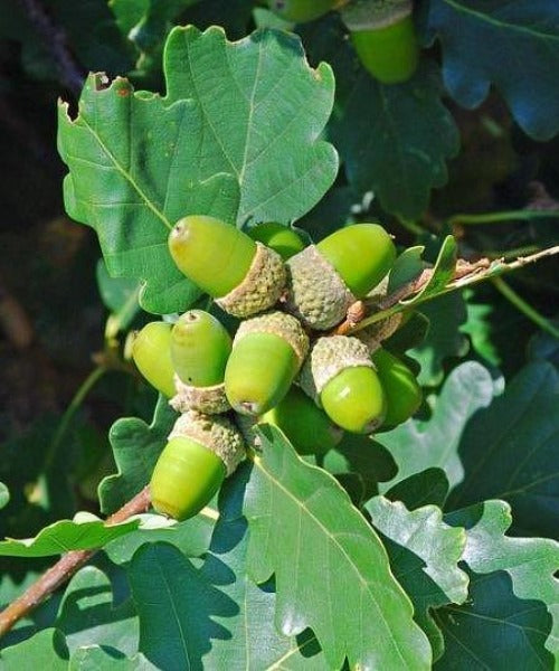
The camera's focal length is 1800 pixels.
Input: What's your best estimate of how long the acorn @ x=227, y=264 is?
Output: 1.0 inches or so.
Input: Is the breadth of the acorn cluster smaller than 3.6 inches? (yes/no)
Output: yes
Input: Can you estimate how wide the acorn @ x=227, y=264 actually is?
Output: Close to 0.6 inches.
